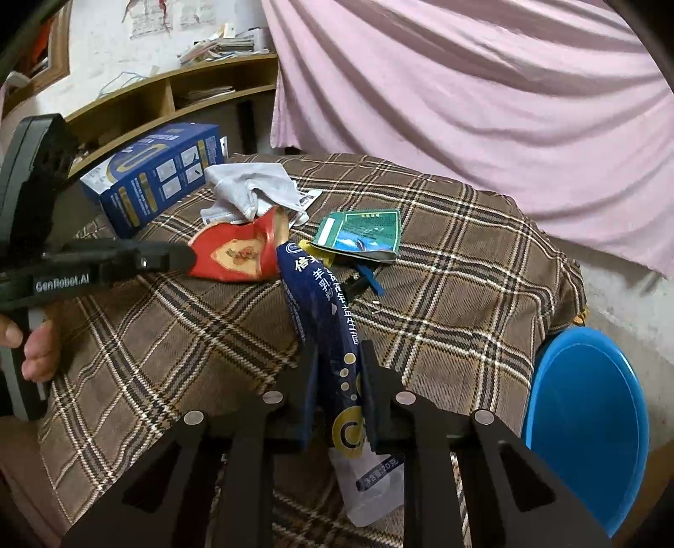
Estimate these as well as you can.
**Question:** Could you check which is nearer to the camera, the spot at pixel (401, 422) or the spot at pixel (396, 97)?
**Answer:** The spot at pixel (401, 422)

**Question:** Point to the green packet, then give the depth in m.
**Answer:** (362, 232), 0.20 m

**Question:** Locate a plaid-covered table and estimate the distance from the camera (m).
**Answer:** (464, 278), 0.17 m

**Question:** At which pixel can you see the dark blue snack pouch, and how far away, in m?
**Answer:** (324, 304), 0.11 m

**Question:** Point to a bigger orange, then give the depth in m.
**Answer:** I can't find the bigger orange in this picture.

